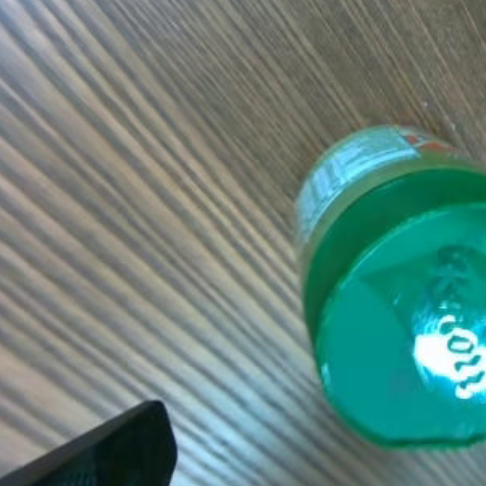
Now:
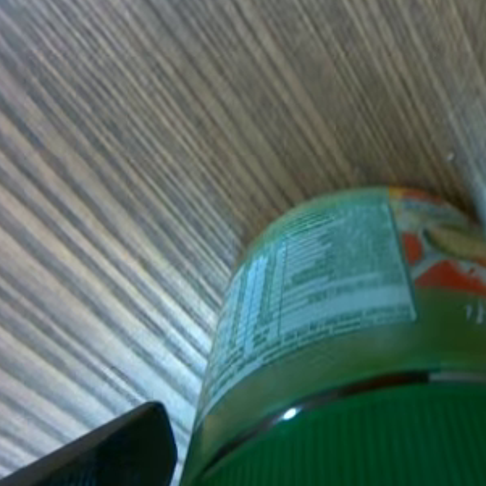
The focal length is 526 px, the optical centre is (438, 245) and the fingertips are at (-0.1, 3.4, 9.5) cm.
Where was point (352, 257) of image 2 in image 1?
[378, 147]
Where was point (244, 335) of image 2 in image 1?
[324, 192]
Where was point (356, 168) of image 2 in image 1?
[366, 119]
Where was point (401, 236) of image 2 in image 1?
[404, 136]
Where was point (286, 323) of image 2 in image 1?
[349, 174]
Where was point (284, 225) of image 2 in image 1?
[329, 153]
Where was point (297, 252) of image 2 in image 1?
[344, 155]
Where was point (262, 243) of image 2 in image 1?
[316, 166]
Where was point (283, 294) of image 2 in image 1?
[342, 169]
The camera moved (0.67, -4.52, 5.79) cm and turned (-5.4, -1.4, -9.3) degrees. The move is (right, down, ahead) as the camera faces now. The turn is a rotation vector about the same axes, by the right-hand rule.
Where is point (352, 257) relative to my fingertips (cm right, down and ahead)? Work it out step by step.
Match in image 1: (378, 147)
Lens distortion: small
Corrected for the turn = (378, 147) rotated by (5.4, 1.4, 9.3) degrees = (411, 87)
Parallax in y = 87 - 257 = -170 px
Pixels from centre = 87 - 245 = -158 px
Depth = (focal length · move down - pixels from centre · move ahead) / parallax = (526 · (-4.52) - (-158) · 5.79) / (-170) = (-2377.52 - (-914.82)) / (-170) = -1462.7 / (-170) = 8.6 cm
Right of the camera = (x - centre x) · depth / focal length = (352 - 438) · 8.6 / 526 = -1.4 cm
Down from the camera = (y - centre y) · depth / focal length = (257 - 245) · 8.6 / 526 = 0.2 cm
Offset = (right, down, depth) - fingertips = (-1.4, 0.2, 8.6) - (-0.1, 3.4, 9.5) = (-1.3, -3.2, -0.9) cm
Between the fingers? no
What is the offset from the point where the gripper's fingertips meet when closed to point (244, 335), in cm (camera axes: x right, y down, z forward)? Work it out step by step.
Match in image 1: (324, 192)
Lens distortion: small
Corrected for the turn = (324, 192) rotated by (5.4, 1.4, 9.3) degrees = (350, 125)
Parallax in y = 125 - 335 = -210 px
Pixels from centre = 125 - 245 = -120 px
Depth = (focal length · move down - pixels from centre · move ahead) / parallax = (526 · (-4.52) - (-120) · 5.79) / (-210) = (-2377.52 - (-694.8)) / (-210) = -1682.72 / (-210) = 8.0 cm
Right of the camera = (x - centre x) · depth / focal length = (244 - 438) · 8.0 / 526 = -3.0 cm
Down from the camera = (y - centre y) · depth / focal length = (335 - 245) · 8.0 / 526 = 1.4 cm
Offset = (right, down, depth) - fingertips = (-3.0, 1.4, 8.0) - (-0.1, 3.4, 9.5) = (-2.9, -2.0, -1.5) cm
Between the fingers? no
